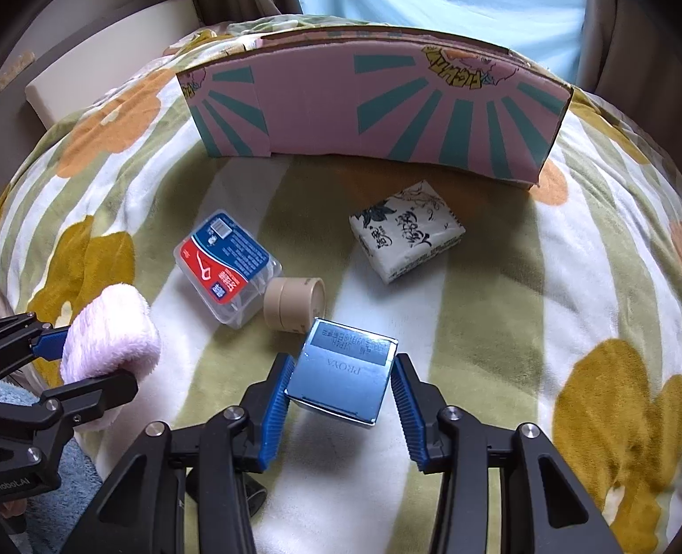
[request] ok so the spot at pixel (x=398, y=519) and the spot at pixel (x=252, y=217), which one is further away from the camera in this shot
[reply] the spot at pixel (x=252, y=217)
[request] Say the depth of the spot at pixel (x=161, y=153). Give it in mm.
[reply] 256 millimeters
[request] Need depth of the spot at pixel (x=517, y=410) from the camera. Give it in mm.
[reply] 114 millimeters
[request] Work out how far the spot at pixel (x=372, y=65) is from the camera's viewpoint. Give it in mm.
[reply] 136 millimeters
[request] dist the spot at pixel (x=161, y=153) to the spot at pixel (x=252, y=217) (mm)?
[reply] 196 millimeters
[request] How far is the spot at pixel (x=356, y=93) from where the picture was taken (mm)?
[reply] 156 millimeters
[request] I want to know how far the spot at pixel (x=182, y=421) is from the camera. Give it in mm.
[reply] 127 millimeters
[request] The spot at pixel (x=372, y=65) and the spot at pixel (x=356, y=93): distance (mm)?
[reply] 25 millimeters
